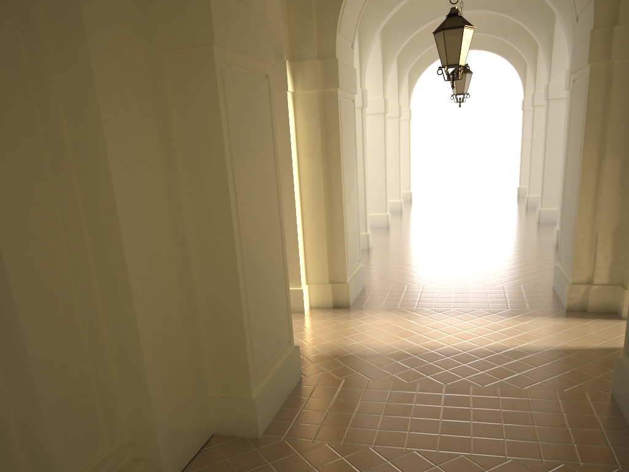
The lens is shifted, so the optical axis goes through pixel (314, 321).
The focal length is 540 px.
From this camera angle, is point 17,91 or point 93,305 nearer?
point 17,91

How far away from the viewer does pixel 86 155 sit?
3.85 metres

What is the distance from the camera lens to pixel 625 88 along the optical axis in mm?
7372

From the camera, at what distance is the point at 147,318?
4.33m

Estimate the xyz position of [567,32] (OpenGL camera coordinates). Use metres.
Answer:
(5.54, 6.35, -11.80)

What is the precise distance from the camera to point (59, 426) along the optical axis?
3.88 m

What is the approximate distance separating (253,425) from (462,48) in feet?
16.3

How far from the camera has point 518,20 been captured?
1516 centimetres

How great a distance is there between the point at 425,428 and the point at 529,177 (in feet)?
56.5

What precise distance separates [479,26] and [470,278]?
12.5 metres

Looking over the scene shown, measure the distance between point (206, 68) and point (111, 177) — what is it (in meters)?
1.31

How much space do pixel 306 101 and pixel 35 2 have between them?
17.9 feet

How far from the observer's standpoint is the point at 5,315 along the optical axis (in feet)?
11.6

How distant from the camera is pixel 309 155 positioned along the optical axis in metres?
8.79

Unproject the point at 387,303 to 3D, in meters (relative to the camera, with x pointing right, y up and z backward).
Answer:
(1.30, 0.33, -9.57)

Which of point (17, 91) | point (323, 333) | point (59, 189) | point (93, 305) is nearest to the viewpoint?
point (17, 91)

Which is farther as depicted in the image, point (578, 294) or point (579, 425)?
point (578, 294)

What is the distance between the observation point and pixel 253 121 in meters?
5.19

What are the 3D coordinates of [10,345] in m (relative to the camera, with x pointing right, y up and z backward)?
(-2.04, -0.16, -3.60)

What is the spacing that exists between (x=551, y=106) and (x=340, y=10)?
32.9 ft

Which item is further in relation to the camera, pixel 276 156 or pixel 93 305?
pixel 276 156

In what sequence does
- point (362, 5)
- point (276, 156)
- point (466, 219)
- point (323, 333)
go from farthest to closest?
point (466, 219), point (362, 5), point (323, 333), point (276, 156)

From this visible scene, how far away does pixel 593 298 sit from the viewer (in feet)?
27.2
